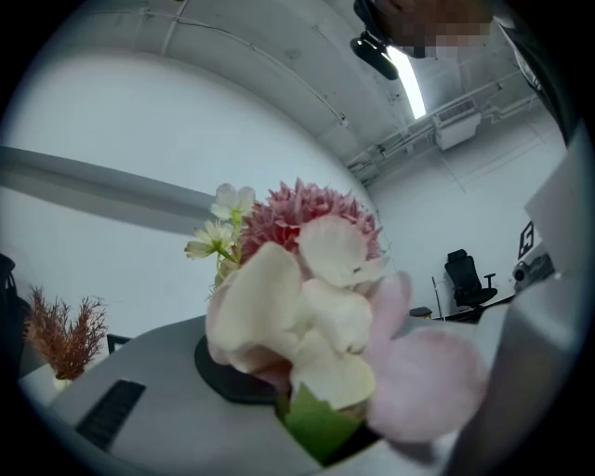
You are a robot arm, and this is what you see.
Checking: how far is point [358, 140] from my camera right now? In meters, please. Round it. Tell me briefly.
Seen from the camera, point [358, 140] lies at a depth of 1.89 meters.
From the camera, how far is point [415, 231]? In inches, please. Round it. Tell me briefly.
The range from the camera to point [415, 231] is 79 inches.
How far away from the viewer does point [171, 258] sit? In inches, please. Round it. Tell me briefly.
The depth of point [171, 258] is 19 inches.
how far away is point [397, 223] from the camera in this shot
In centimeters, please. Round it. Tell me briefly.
The estimated depth of point [397, 223] from the camera is 227 centimeters.
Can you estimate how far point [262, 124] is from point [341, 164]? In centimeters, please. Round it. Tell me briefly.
A straight line from point [341, 164] to point [262, 124] would be 160 centimeters long.
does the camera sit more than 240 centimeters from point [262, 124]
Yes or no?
no
